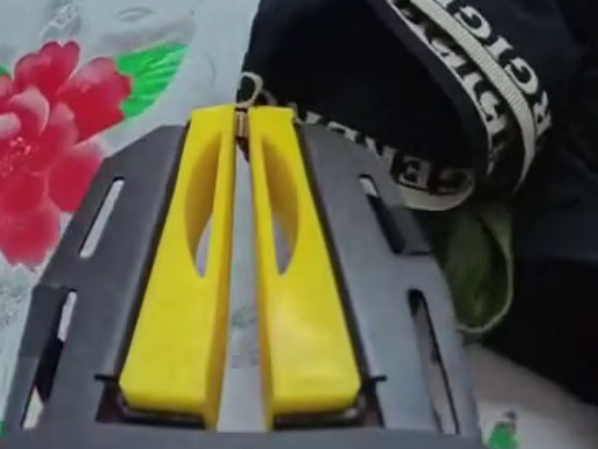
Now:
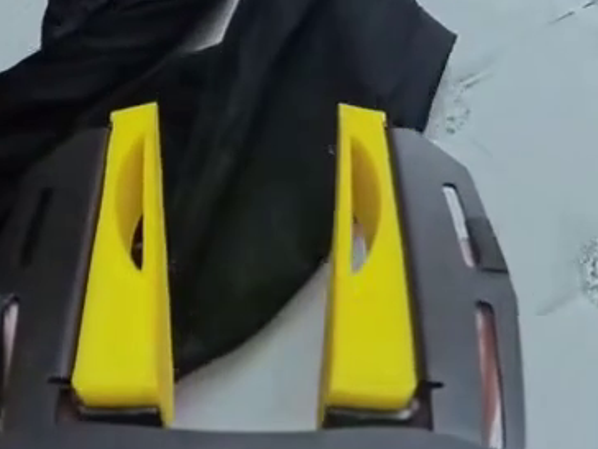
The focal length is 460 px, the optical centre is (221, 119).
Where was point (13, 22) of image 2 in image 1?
out of view
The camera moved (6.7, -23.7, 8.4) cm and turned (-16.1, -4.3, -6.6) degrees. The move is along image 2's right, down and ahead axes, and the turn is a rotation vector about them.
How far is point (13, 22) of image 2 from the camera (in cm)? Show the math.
In image 1: out of view, so can't triangulate
Estimated depth ≈ 28.1 cm
